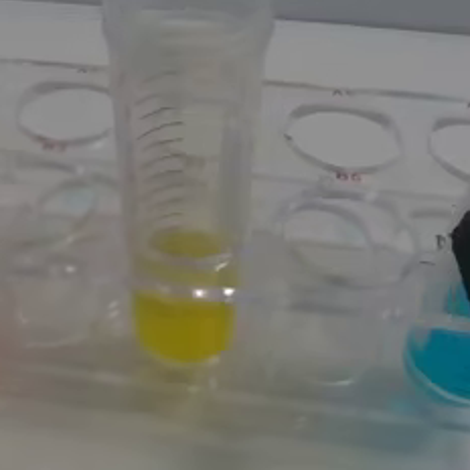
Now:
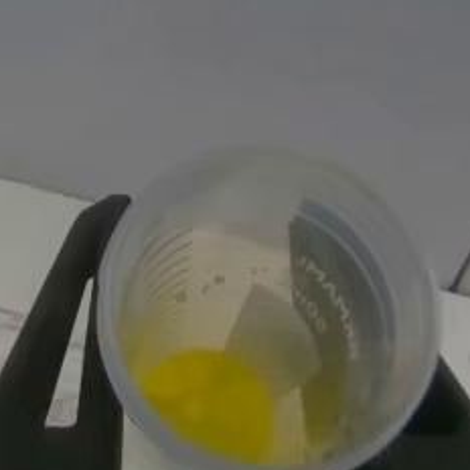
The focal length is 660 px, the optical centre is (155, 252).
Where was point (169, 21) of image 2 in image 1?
out of view
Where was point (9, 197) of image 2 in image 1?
[16, 16]
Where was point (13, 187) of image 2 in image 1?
[18, 5]
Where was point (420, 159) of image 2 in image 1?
out of view
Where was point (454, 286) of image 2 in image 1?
out of view
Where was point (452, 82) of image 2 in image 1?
out of view
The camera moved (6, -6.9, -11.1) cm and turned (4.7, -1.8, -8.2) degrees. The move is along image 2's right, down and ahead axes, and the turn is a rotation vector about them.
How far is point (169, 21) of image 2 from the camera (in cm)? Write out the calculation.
In image 1: out of view, so can't triangulate
Depth: about 38.5 cm
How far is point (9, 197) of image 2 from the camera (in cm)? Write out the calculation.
In image 1: (16, 16)
Lens distortion: small
Corrected for the turn = (16, 16) rotated by (-4.7, 1.8, 8.2) degrees = (71, 61)
Parallax in y = 61 - 197 = -136 px
Pixels from centre = 61 - 252 = -191 px
Depth = (focal length * move down - pixels from centre * move ahead) / parallax = (660 * (-6.9) - (-191) * (-11.1)) / (-136) = (-4554 - 2120.1) / (-136) = -6674.1 / (-136) = 49.1 cm
